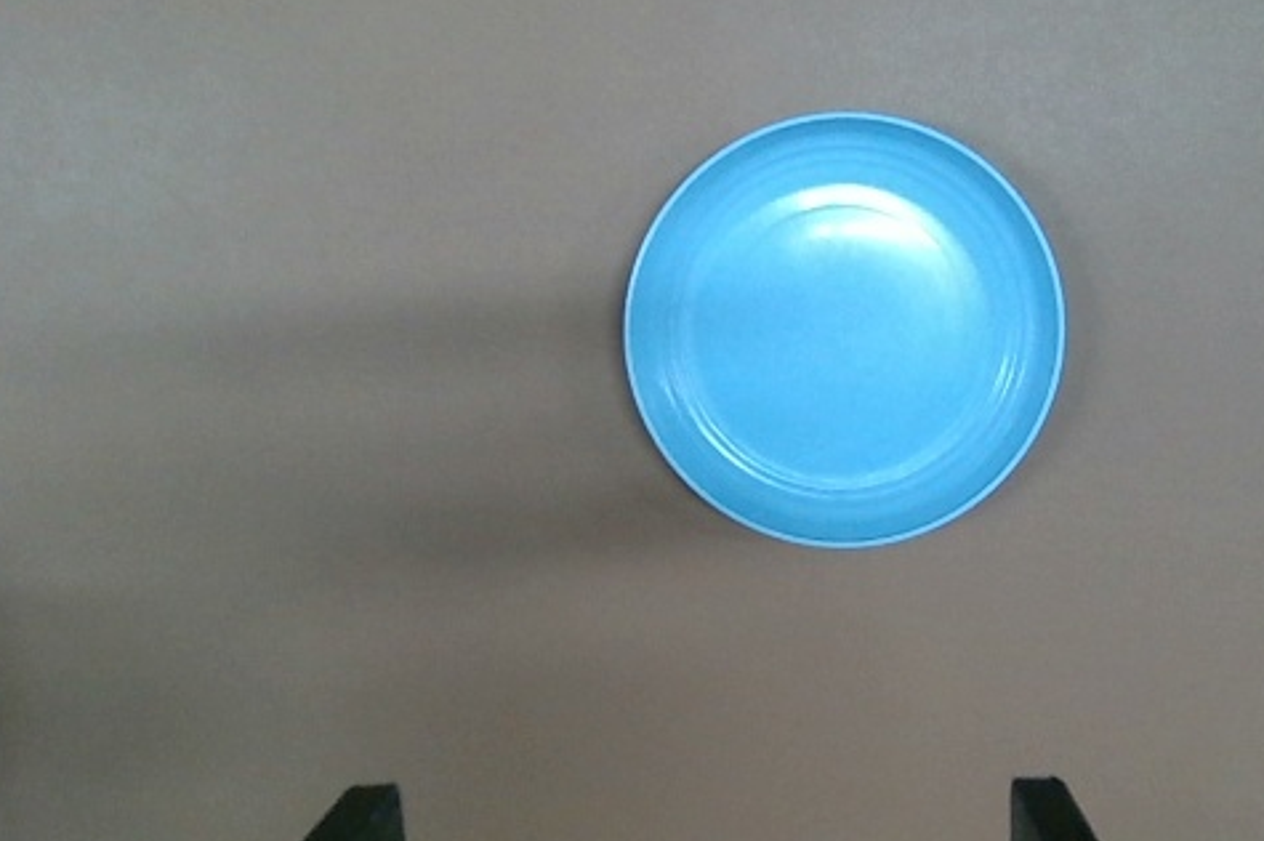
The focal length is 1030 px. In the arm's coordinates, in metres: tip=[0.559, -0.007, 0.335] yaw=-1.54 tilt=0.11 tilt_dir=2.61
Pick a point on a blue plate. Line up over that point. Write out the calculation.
Blue plate: pixel (844, 323)
Going straight down, the gripper lands at: (788, 399)
Gap right in the image: about 0.026 m
Gap up in the image: about 0.036 m
Image right, in the arm's axes = (cos(yaw), sin(yaw)) = (cos(-1.54), sin(-1.54)) = (0.031, -1.000)
Image up, in the arm's axes = (-sin(yaw), cos(yaw)) = (1.000, 0.031)
Move = gap right * image right + gap up * image up = 0.026 * (0.031, -1.000) + 0.036 * (1.000, 0.031) = (0.037, -0.025) m
Goal = tip + move = (0.559, -0.007) + (0.037, -0.025) = (0.596, -0.032) m
Distance to move = sqrt(0.037^2 + (-0.025)^2) = 0.045 m
Already lined up (within 0.02 m)? 0.045 >= 0.02, so no
